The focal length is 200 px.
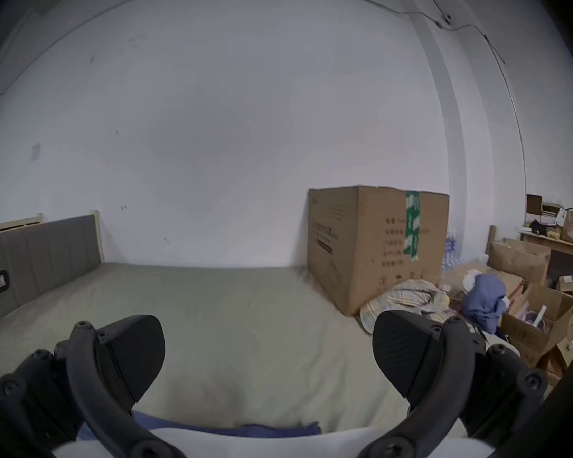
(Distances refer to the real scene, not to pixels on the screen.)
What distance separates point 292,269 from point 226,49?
63.24 inches

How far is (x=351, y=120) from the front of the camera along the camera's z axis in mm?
1182

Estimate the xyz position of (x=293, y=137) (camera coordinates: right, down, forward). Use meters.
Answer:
(0.048, -0.571, 1.142)

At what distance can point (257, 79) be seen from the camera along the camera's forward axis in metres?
1.029

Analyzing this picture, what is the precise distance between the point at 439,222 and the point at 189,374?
1079mm

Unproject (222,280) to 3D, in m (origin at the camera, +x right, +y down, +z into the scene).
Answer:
(-0.346, 0.281, 1.006)

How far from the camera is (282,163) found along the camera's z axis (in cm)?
116.2

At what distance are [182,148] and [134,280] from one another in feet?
2.756

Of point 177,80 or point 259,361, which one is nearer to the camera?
point 259,361

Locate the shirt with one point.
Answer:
[263, 429]

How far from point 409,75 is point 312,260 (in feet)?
6.095

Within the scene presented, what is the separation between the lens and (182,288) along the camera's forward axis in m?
0.863

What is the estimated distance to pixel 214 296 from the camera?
0.824 metres

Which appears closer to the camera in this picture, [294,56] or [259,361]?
[259,361]

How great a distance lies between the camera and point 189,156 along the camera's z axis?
41.49 inches

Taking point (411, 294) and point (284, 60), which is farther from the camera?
point (284, 60)

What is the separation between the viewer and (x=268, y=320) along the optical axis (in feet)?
2.231

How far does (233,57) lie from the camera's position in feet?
3.175
